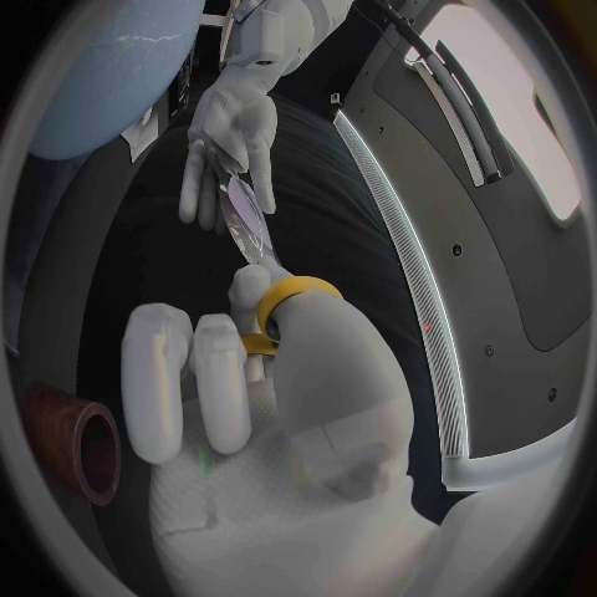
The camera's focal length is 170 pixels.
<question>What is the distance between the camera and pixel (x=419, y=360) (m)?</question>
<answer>1.026 m</answer>
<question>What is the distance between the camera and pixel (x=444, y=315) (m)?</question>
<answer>1.006 m</answer>
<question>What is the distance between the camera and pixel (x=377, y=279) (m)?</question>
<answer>1.117 m</answer>
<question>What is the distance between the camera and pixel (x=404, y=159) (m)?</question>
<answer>1.258 m</answer>
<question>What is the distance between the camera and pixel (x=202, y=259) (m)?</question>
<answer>0.564 m</answer>
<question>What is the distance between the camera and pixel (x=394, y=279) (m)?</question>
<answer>1.253 m</answer>
